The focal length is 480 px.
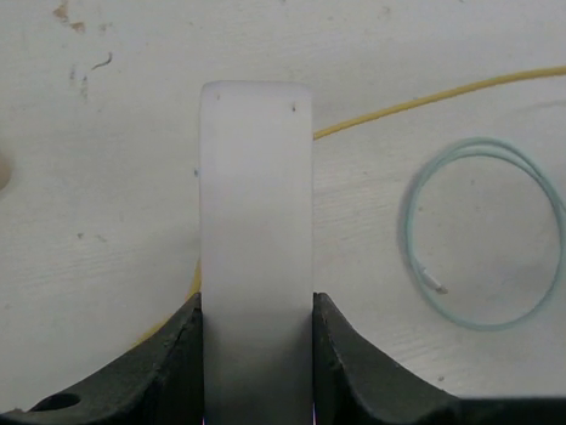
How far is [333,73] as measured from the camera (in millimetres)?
321

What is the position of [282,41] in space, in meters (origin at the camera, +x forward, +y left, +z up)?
(0.319, 0.000, 0.114)

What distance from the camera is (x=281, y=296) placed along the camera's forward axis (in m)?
0.123

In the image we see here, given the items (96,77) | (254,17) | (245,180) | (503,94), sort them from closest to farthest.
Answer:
(245,180)
(96,77)
(254,17)
(503,94)

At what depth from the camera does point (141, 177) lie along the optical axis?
0.952 feet

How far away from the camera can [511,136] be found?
0.335m

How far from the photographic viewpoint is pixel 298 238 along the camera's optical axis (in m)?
0.123

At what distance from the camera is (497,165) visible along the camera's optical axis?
12.99 inches

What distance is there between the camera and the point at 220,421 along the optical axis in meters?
0.122

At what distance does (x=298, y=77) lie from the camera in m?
0.316

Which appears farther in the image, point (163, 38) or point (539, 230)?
point (539, 230)

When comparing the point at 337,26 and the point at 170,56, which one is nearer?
the point at 170,56

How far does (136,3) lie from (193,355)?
270 mm

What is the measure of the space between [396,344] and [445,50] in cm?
20.8

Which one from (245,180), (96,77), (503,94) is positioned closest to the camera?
(245,180)

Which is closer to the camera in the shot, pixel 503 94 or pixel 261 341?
pixel 261 341

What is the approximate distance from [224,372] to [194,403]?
0.013 m

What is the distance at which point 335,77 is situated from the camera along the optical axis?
32.1 centimetres

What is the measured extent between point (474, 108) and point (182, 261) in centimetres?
22.7

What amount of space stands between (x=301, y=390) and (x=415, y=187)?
221 mm

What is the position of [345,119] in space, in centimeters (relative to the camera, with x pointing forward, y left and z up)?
(31.7, -4.2, 6.2)

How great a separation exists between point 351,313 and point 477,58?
206 millimetres

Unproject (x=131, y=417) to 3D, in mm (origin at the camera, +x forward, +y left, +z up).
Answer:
(65, 21, -28)
